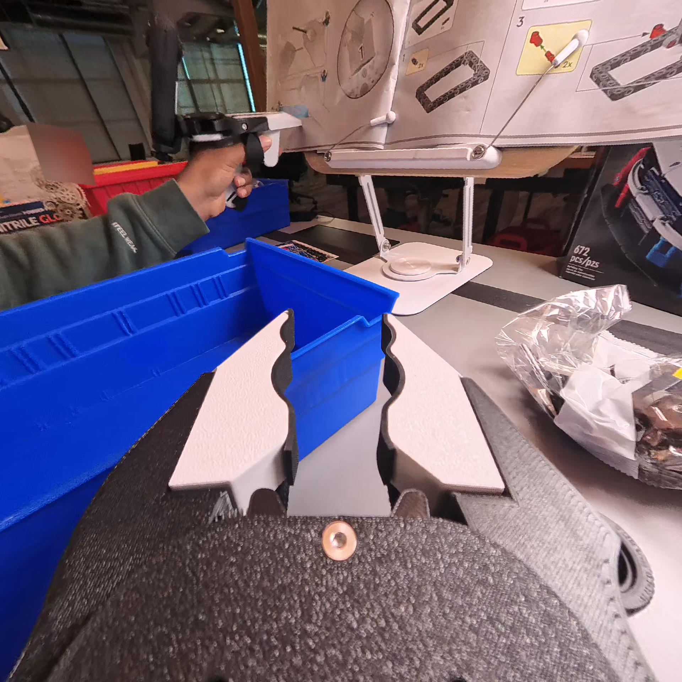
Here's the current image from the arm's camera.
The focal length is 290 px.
Given the booklet located at [461, 63] and the dark lego box located at [623, 221], return the one closer to the camera. Tell me briefly. The booklet is closer.
Work out how far the blue bin located at [147, 350] is from the camera's viewpoint. Round it. Tell me briefly. 28 centimetres, roughly.
The spot at [341, 412]: more than 10 centimetres from the lens or not? Write 1 for yes and 0 for no. 1
Tell me how far into the scene the grey table located at [461, 339] sits, measured from the camera. Round it. Tell me briefly. Looks like 30 centimetres.
What's the z-distance of the spot at [648, 196] from the camera? Round it. Tell me briefly. The depth is 29 centimetres.
Compute the depth of the spot at [520, 217] in camera coordinates. Round it. Tell me briefly. It's about 205 centimetres away.
